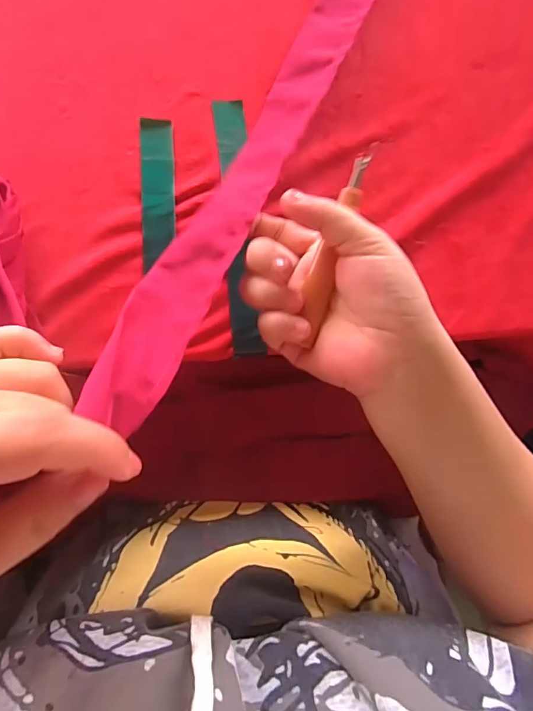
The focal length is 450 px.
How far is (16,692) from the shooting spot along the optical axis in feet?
0.658

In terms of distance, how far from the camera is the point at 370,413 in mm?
253

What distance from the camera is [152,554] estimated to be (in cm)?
29.1

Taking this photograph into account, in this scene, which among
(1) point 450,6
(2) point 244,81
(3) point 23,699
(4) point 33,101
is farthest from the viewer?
(1) point 450,6

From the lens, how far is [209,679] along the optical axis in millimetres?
204

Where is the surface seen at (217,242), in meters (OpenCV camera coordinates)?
(-0.029, -0.066, 0.247)

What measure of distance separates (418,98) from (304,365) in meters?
0.226

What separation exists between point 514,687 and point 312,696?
0.101 m

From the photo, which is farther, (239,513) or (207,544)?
(239,513)

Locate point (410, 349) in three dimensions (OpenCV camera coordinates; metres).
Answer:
(0.070, -0.005, 0.230)

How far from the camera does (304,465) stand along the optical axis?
0.374 m

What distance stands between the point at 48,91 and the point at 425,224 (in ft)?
0.919

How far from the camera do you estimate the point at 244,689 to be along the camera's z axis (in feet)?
0.755

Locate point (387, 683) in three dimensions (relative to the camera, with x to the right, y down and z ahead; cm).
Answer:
(5.0, 13.8, 21.1)

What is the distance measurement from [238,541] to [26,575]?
18.7 cm

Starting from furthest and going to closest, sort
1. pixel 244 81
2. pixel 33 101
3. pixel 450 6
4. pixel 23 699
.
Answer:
pixel 450 6, pixel 244 81, pixel 33 101, pixel 23 699

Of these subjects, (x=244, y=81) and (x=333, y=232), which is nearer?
(x=333, y=232)

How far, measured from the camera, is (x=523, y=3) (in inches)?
13.81

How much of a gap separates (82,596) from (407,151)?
367 millimetres

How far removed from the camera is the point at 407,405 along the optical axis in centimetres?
23.7

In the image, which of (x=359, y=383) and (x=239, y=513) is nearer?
(x=359, y=383)

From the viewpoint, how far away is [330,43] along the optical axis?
0.308m

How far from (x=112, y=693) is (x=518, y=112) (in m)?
0.439
